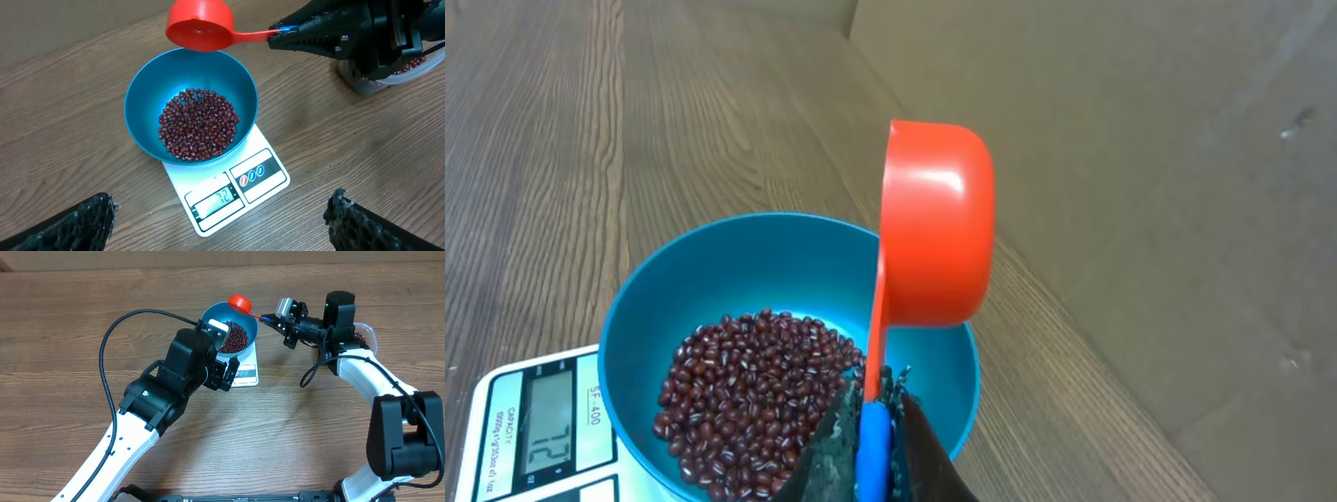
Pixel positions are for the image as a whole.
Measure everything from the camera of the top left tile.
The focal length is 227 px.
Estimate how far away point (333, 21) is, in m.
0.18
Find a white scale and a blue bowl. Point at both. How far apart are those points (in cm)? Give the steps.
White scale: pixel (229, 188), depth ≈ 32.0 cm
Blue bowl: pixel (191, 105), depth ≈ 34.4 cm
Offset across the image ≈ 13.3 cm
Depth offset = 34.4 − 32.0 = 2.4 cm
Distance = √(offset across the image² + depth offset²) = √(13.3² + 2.4²) = 13.5 cm
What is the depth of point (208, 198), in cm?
31.4
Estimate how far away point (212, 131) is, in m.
0.32
